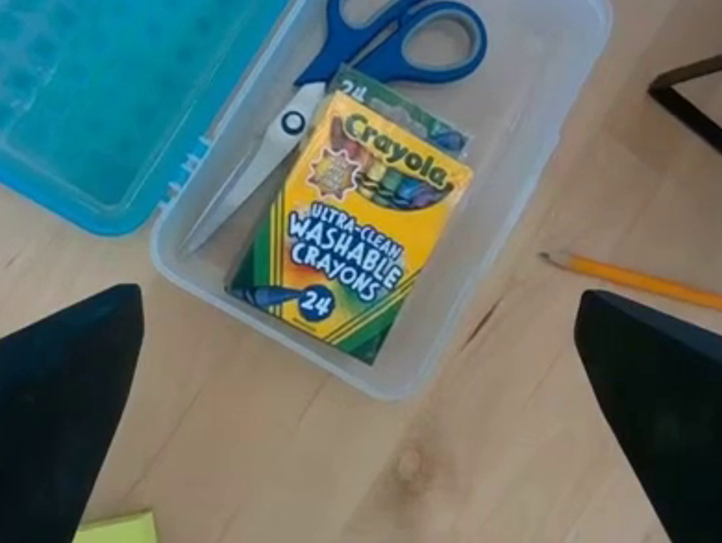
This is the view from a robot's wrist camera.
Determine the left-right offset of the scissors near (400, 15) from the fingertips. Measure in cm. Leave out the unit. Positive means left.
-3.6
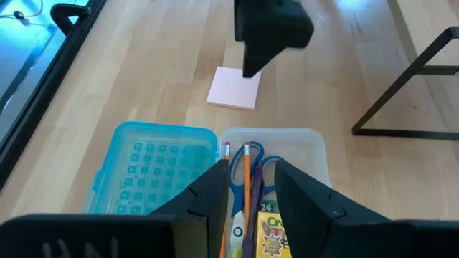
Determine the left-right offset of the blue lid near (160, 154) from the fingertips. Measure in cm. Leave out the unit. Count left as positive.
10.9
